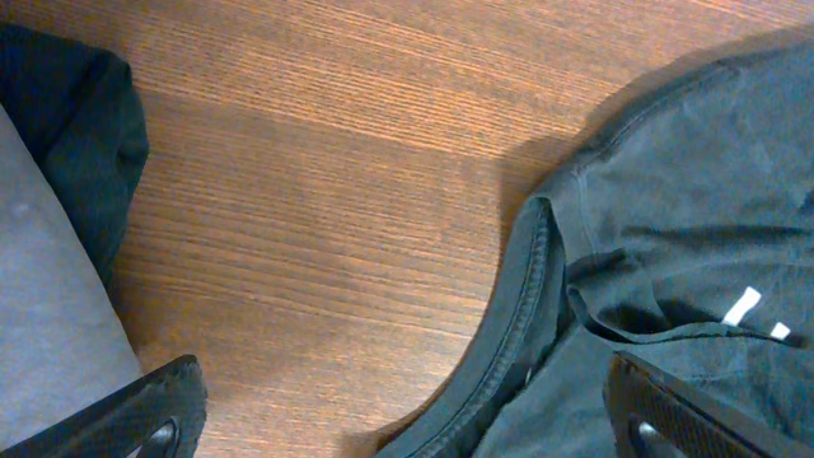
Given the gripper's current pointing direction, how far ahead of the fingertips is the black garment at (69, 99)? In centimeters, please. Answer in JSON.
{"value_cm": 10.5}

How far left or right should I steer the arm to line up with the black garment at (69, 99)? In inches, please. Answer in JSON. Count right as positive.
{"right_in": -5.5}

